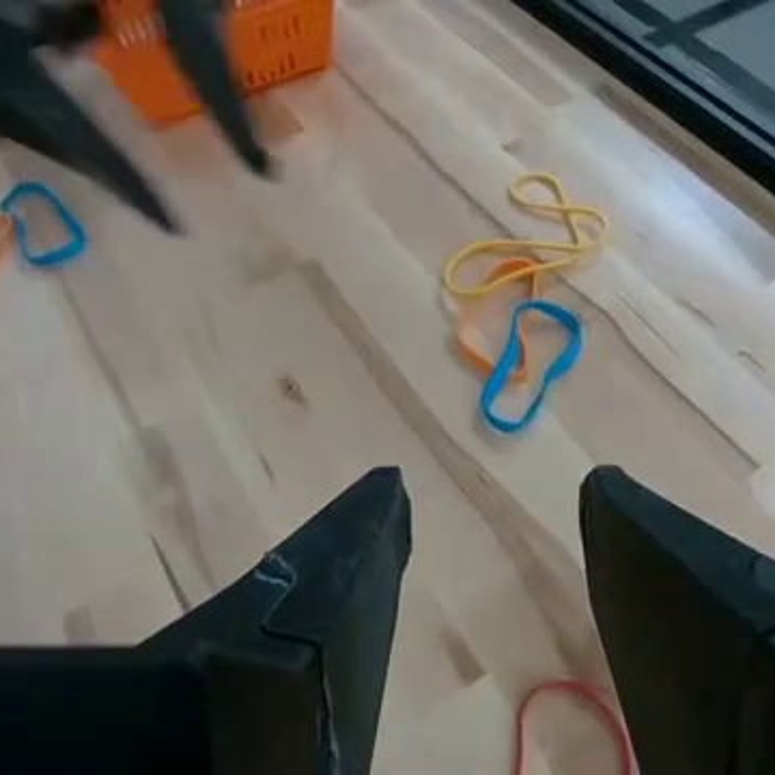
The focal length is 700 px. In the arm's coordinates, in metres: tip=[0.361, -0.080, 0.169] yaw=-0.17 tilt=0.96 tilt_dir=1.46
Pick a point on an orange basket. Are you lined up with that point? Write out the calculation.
Orange basket: at (276, 31)
Going straight down, the gripper lands at: (510, 705)
Offset right in the image ≈ -0.120 m
Offset up in the image ≈ 0.367 m
Image right, in the arm's axes = (cos(yaw), sin(yaw)) = (cos(-0.17), sin(-0.17)) = (0.986, -0.169)
Image up, in the arm's axes = (-sin(yaw), cos(yaw)) = (0.169, 0.986)
Move = offset right × image right + offset up × image up = -0.120 × (0.986, -0.169) + 0.367 × (0.169, 0.986) = (-0.056, 0.382) m
Target = tip + move = (0.361, -0.080) + (-0.056, 0.382) = (0.305, 0.302) m
Length of the move = √((-0.056)² + 0.382²) = 0.386 m
Lined up (within 0.02 m)? 0.386 ≥ 0.02, so no
